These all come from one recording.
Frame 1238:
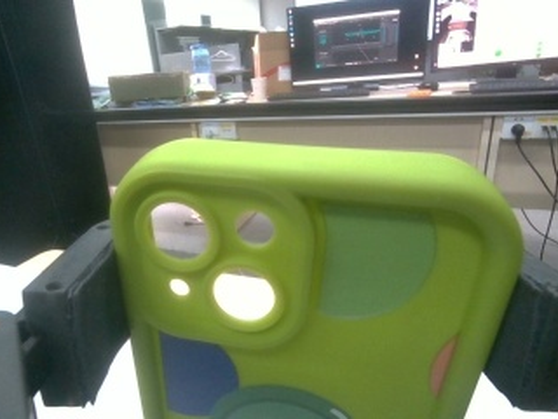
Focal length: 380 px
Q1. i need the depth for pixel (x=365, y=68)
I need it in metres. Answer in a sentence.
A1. The range from the camera to pixel (x=365, y=68) is 1.86 m.

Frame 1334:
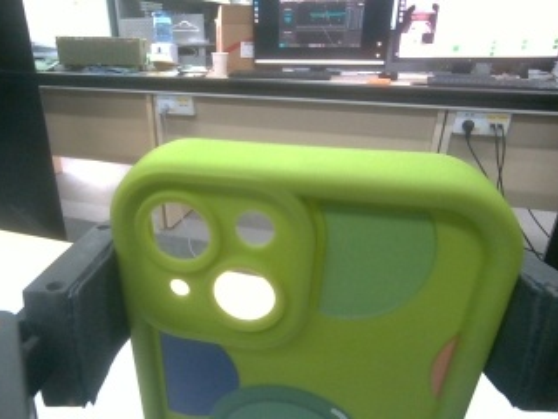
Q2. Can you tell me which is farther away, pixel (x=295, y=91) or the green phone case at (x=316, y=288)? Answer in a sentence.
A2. Out of pixel (x=295, y=91) and the green phone case at (x=316, y=288), the one further from the camera is pixel (x=295, y=91).

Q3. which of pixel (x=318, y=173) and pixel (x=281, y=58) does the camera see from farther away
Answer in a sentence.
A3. Of pixel (x=318, y=173) and pixel (x=281, y=58), the camera is farther from pixel (x=281, y=58).

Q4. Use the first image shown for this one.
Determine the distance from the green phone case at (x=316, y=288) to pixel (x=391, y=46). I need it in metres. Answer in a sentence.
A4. The distance separating the green phone case at (x=316, y=288) and pixel (x=391, y=46) is roughly 1.96 m.

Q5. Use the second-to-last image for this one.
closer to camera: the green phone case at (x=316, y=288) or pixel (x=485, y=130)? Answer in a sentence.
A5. When the green phone case at (x=316, y=288) and pixel (x=485, y=130) are compared by distance to the camera, the closer is the green phone case at (x=316, y=288).

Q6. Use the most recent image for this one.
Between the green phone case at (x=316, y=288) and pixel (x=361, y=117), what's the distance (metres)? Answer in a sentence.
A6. Measured point to point, the green phone case at (x=316, y=288) and pixel (x=361, y=117) are 1.51 m apart.

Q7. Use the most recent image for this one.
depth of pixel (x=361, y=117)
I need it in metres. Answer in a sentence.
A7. Pixel (x=361, y=117) is at a depth of 1.50 m.

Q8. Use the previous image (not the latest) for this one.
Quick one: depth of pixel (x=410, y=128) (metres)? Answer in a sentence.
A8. The camera's distance to pixel (x=410, y=128) comes out to 1.50 m.

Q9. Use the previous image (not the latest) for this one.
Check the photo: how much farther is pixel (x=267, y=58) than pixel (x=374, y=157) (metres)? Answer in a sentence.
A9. Pixel (x=267, y=58) sits deeper in the scene than pixel (x=374, y=157), by 1.80 m.

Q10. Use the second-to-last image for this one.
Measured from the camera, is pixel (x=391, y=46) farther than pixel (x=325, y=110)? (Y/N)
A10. Y

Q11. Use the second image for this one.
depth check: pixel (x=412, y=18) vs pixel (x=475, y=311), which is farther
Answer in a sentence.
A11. Of the pair pixel (x=412, y=18) and pixel (x=475, y=311), the one farther out is pixel (x=412, y=18).

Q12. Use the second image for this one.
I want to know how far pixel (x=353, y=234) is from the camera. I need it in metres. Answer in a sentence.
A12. From the lens, pixel (x=353, y=234) is about 0.07 m away.

